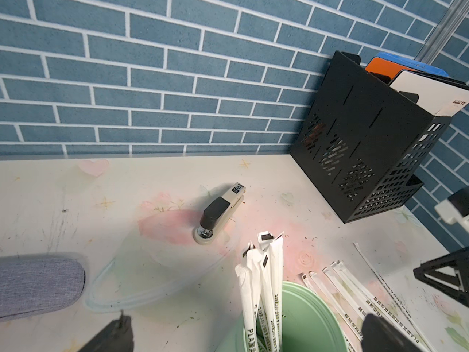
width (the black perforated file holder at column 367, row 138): 36.1 centimetres.
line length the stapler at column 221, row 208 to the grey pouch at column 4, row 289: 28.7 centimetres.
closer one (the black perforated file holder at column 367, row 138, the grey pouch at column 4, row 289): The grey pouch.
